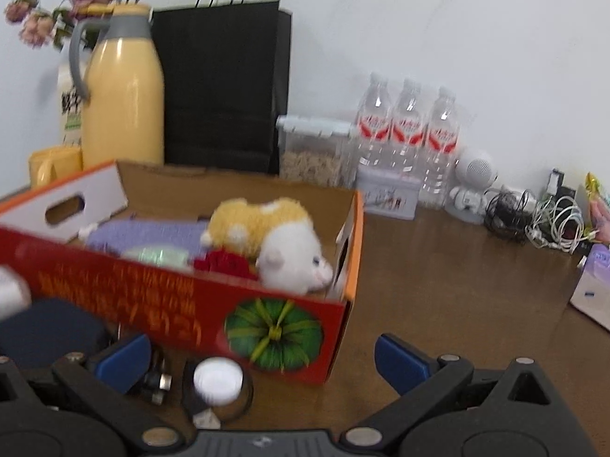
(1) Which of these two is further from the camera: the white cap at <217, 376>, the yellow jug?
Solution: The yellow jug
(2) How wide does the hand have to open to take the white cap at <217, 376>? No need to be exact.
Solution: 0.03 m
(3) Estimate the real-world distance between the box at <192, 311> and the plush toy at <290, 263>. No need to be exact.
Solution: 0.10 m
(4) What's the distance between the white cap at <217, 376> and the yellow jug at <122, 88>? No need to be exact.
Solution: 0.43 m
